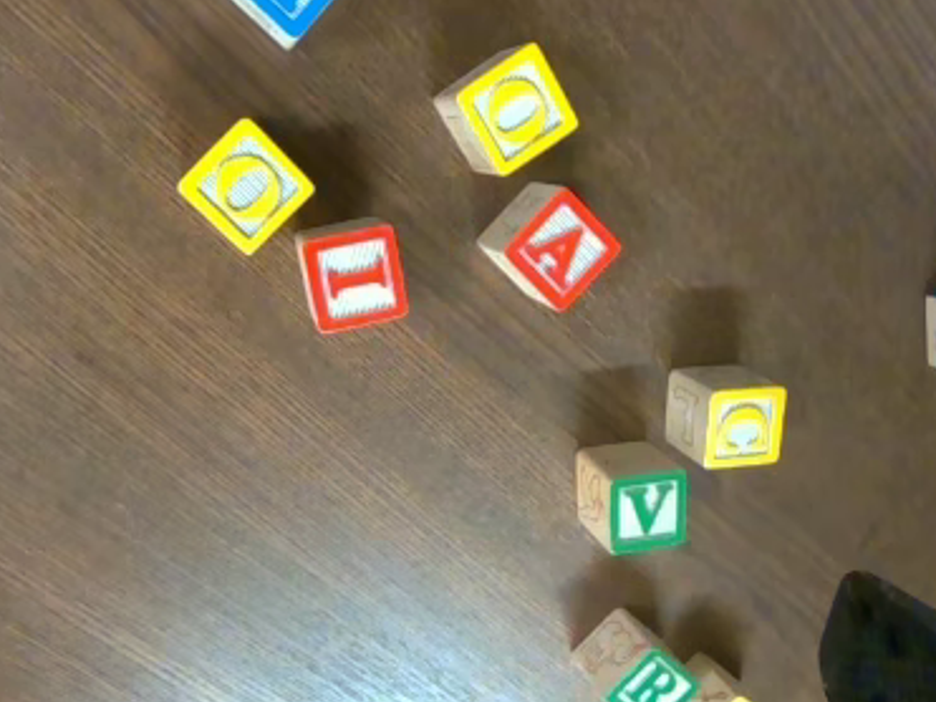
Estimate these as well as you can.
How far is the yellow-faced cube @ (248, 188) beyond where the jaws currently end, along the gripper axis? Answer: 17.4 centimeters
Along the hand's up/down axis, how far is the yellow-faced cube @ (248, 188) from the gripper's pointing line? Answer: up 0.7 centimeters
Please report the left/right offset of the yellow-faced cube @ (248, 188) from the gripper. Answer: left 3.6 centimeters
